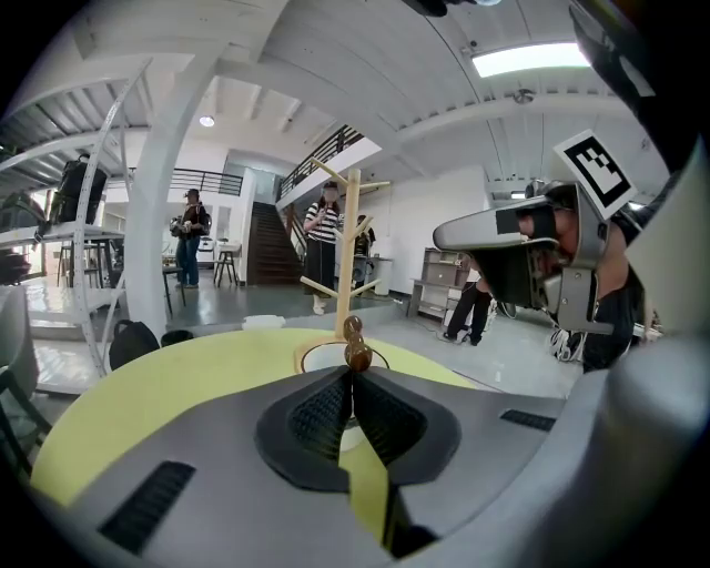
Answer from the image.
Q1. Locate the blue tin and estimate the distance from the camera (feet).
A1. I don't see the blue tin anywhere in the frame.

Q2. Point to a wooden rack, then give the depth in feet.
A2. column 348, row 245, 0.9 feet

